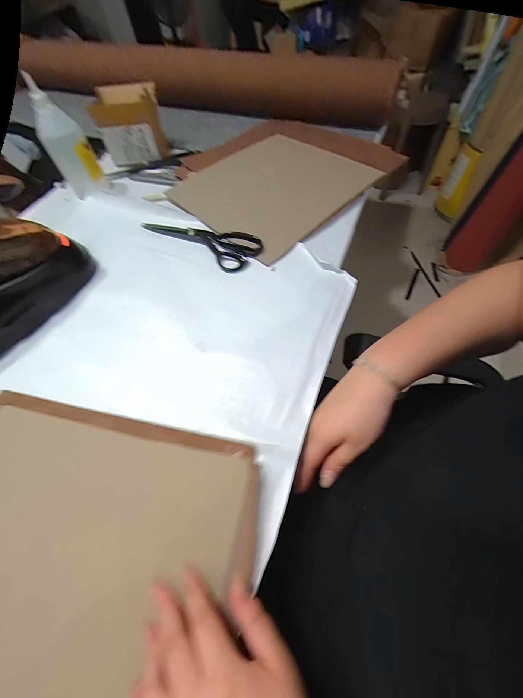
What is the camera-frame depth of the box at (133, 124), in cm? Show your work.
Edge pixels: (115, 85), (134, 166)
Physical size parallel to the image plane ≈ 19.9 cm
Size in pixels = √((134 − 115)² + (166 − 85)²) = 83 px
Focal length ≈ 270 px
Distance from the camera = focal length × physical size / size in pixels = 270 × 19.9 / 83 = 64.7 cm
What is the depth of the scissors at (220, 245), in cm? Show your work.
Edge pixels: (143, 228), (261, 240)
Physical size parallel to the image plane ≈ 22.3 cm
Size in pixels = √((261 − 143)² + (240 − 228)²) = 119 px
Distance from the camera = focal length × physical size / size in pixels = 270 × 22.3 / 119 = 50.6 cm
